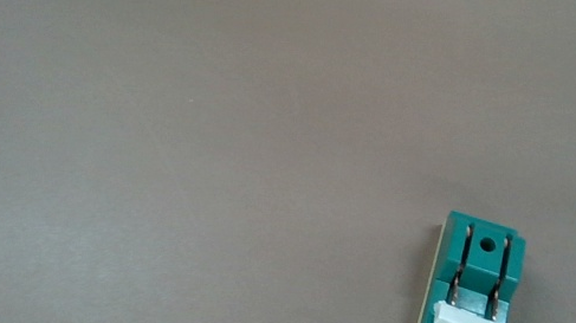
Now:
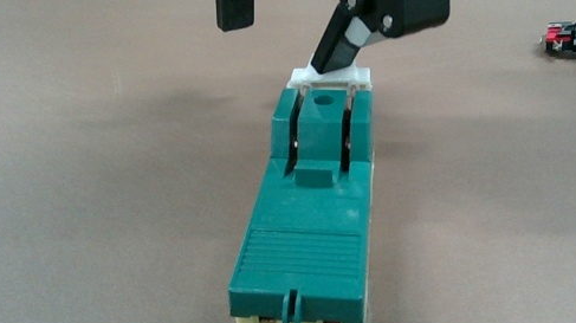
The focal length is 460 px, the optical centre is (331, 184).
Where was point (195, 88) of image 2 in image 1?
[362, 121]
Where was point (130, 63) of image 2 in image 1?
[303, 69]
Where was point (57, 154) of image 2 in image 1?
[257, 185]
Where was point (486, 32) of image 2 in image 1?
out of view
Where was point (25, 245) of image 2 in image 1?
[250, 282]
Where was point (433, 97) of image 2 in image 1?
[569, 184]
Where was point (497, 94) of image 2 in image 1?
out of view
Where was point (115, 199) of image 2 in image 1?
[307, 249]
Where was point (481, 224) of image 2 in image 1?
out of view
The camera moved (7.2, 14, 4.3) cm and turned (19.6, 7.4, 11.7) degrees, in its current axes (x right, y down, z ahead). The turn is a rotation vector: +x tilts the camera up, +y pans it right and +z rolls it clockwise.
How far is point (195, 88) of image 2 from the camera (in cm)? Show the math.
Match in image 1: (362, 121)
Lens distortion: small
Without the rotation = (362, 121) rotated by (-19.6, -7.4, -11.7) degrees = (305, 280)
Shift in y = 280 - 88 = 192 px
Pixels from centre = 280 - 184 = 96 px
Depth = (focal length · move down - pixels from centre · move ahead) / shift = (460 · 14 - 96 · 4.3) / 192 = (6440 - 412.8) / 192 = 6027.2 / 192 = 31.4 cm
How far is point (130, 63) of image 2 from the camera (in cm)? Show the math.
Match in image 1: (303, 69)
Lens distortion: small
Without the rotation = (303, 69) rotated by (-19.6, -7.4, -11.7) degrees = (237, 241)
Shift in y = 241 - 63 = 178 px
Pixels from centre = 241 - 184 = 57 px
Depth = (focal length · move down - pixels from centre · move ahead) / shift = (460 · 14 - 57 · 4.3) / 178 = (6440 - 245.1) / 178 = 6194.9 / 178 = 34.8 cm
